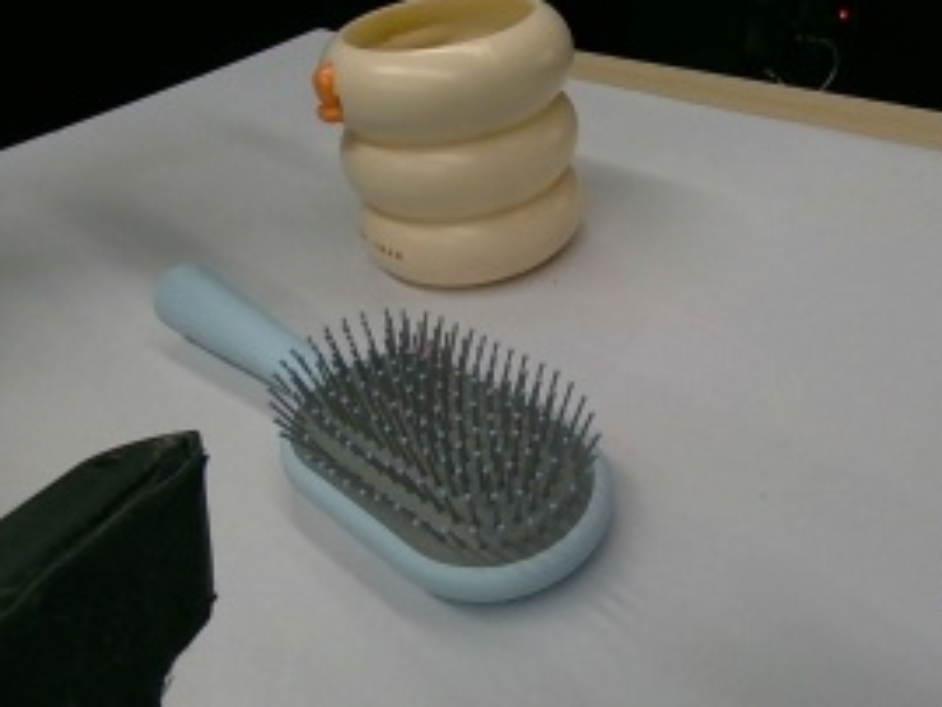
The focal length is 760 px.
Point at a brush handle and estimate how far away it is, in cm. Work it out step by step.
Pixel: (201, 306)
Endpoints: (208, 349), (244, 298)
Size in the image = sqrt((244 - 208)^2 + (349 - 298)^2) = 62 px
Actual size ≈ 2.5 cm
Distance from the camera = focal length * actual size / size in the image = 760 * 2.5 / 62 = 30.6 cm
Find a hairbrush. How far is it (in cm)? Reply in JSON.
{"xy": [439, 439], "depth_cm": 21.7}
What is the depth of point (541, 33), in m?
0.28
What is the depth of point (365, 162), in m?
0.30
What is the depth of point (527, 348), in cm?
29.4
